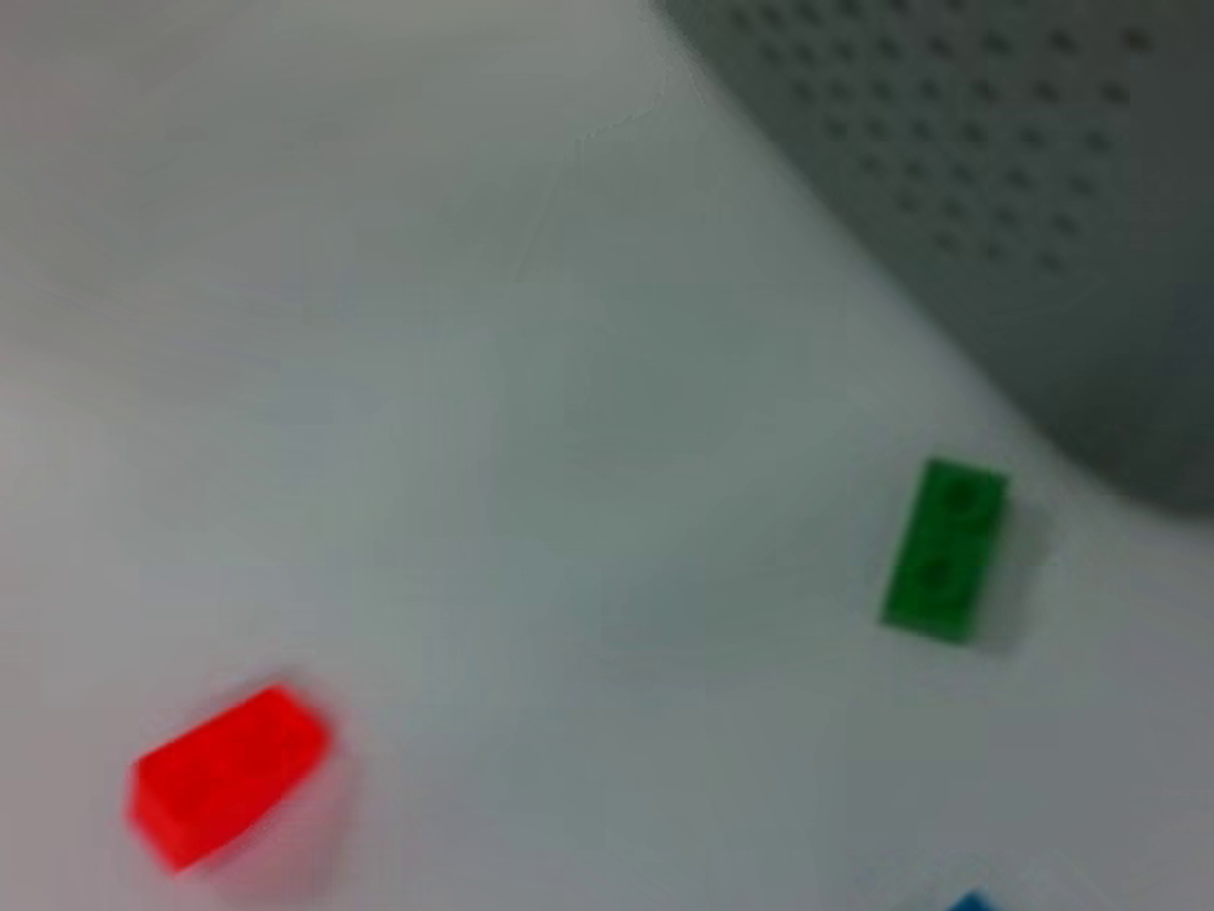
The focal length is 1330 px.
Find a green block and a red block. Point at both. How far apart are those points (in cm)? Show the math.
Green block: pixel (958, 509), depth ≈ 25.3 cm
Red block: pixel (206, 783), depth ≈ 24.2 cm
Difference across the image ≈ 14.7 cm
Depth difference = 25.3 - 24.2 = 1.1 cm
Distance = √(difference across the image² + depth difference²) = √(14.7² + 1.1²) = 14.7 cm
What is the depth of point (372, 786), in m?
0.256
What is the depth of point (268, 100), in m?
0.317
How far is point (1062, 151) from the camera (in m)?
0.189
